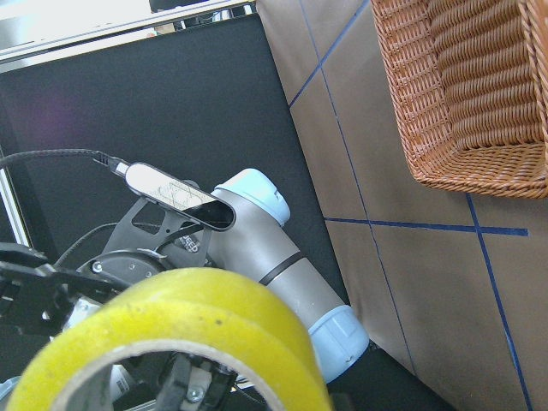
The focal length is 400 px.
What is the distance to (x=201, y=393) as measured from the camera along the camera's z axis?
8.83 inches

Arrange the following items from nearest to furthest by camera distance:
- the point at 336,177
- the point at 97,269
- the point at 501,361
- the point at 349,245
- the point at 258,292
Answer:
the point at 258,292
the point at 97,269
the point at 501,361
the point at 336,177
the point at 349,245

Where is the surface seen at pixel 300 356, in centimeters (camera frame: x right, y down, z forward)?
(0.7, 4.2, 11.0)

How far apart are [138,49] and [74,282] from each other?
1.219m

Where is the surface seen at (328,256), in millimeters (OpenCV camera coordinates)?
(184, 181, 1368)

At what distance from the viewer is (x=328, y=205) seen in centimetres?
125.3

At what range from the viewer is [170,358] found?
23.9 cm

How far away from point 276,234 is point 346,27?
1.689ft

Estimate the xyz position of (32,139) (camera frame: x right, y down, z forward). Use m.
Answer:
(-0.758, -0.201, 1.237)

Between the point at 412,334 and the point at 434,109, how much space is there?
58.7 centimetres

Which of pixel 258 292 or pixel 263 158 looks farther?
pixel 263 158

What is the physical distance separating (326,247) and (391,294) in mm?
411

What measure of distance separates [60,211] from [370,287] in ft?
3.156

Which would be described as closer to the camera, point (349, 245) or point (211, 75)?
point (349, 245)

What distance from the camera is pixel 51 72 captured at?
4.081ft

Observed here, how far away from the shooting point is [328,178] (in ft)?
3.830

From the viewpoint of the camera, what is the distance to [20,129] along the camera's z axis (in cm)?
123.3

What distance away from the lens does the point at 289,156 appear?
1348 millimetres

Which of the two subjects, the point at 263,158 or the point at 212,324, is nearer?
the point at 212,324

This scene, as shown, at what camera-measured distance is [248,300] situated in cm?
11.5

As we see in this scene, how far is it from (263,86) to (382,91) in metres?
0.699

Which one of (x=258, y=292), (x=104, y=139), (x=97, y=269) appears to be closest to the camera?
(x=258, y=292)

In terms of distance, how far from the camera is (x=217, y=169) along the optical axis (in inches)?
51.94
